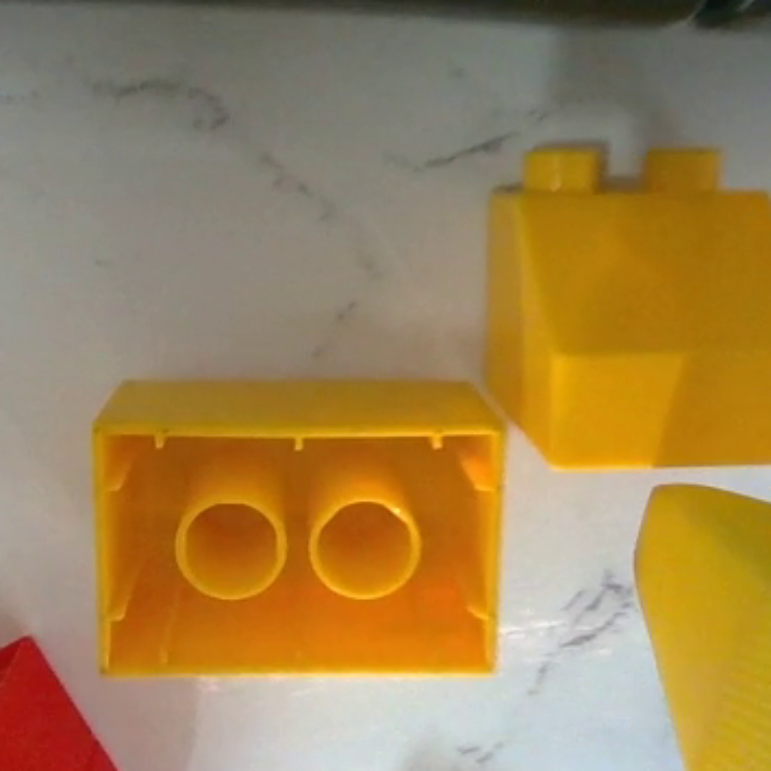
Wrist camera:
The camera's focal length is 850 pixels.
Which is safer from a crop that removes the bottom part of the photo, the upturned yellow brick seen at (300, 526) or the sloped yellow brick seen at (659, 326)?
the sloped yellow brick
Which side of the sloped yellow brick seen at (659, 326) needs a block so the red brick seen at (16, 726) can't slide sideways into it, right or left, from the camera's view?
left
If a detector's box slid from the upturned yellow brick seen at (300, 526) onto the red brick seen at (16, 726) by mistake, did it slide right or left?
left
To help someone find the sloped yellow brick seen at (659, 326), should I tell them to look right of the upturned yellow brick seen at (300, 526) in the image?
yes
